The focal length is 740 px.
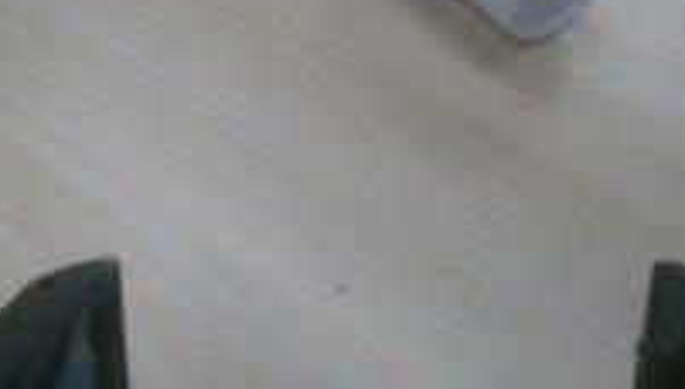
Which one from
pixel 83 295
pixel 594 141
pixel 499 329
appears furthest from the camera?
pixel 594 141

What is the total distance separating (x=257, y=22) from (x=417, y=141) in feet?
0.16

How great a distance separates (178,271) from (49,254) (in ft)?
0.09

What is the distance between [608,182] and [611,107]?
0.02 meters

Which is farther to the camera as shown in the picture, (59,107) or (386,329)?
(59,107)

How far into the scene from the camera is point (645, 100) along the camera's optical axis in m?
0.16

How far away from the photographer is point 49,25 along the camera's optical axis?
6.83 inches

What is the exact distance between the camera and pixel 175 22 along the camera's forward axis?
0.568ft

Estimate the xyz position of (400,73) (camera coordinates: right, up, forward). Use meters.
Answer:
(0.012, 0.026, 0.164)

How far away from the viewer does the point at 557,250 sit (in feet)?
0.47

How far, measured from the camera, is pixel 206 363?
0.13 m

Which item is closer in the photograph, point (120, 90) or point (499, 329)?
point (499, 329)

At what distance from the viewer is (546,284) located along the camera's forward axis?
138mm

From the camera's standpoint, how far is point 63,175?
15.2 cm

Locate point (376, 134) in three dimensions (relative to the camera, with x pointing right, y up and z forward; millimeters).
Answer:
(7, 12, 156)

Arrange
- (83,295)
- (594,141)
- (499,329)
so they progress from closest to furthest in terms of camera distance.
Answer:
1. (83,295)
2. (499,329)
3. (594,141)

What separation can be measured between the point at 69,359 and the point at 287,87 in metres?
0.10

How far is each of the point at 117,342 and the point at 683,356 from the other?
6.9 cm

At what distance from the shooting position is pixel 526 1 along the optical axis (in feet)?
0.50

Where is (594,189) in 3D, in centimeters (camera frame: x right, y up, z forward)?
(5.0, 0.1, 14.9)

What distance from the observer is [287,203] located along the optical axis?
0.15m

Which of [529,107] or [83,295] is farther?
[529,107]

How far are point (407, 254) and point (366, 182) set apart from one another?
0.02 meters
